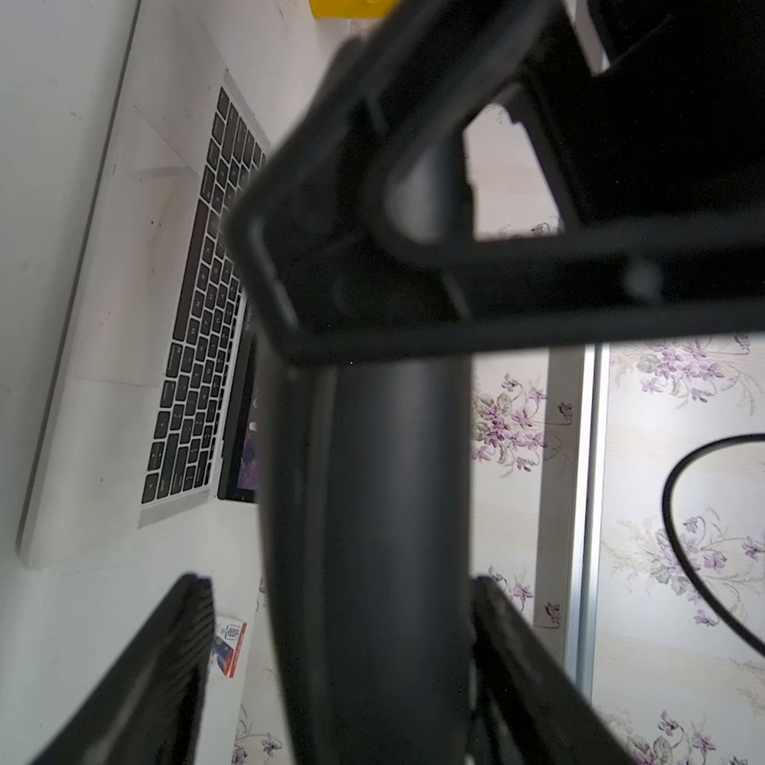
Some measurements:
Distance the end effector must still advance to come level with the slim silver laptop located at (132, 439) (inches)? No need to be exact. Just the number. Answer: 7
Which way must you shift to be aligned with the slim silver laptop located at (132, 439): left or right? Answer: left
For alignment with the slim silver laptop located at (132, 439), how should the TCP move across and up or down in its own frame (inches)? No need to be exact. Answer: left by 5, then down by 4
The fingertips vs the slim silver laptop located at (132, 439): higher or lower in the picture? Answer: lower
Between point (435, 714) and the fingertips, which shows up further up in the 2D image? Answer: the fingertips
